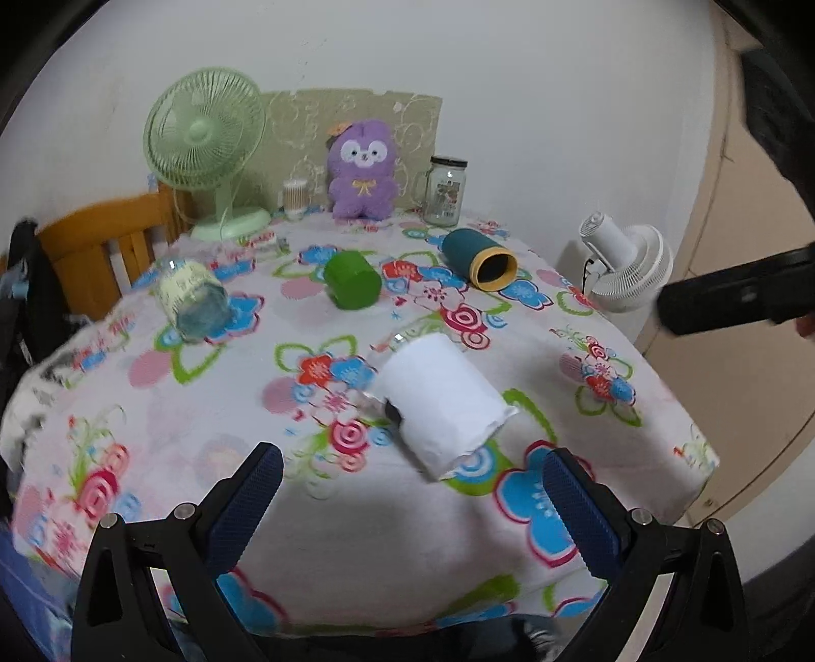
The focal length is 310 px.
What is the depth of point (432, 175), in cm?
52.9
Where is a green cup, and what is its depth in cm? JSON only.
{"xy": [355, 283], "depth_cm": 30.3}
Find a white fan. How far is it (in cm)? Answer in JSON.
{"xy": [635, 256], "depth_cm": 64.4}
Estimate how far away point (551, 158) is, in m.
0.639
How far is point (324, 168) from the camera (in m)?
0.577
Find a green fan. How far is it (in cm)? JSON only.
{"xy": [205, 125], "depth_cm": 29.6}
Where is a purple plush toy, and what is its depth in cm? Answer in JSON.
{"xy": [363, 187], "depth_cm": 53.2}
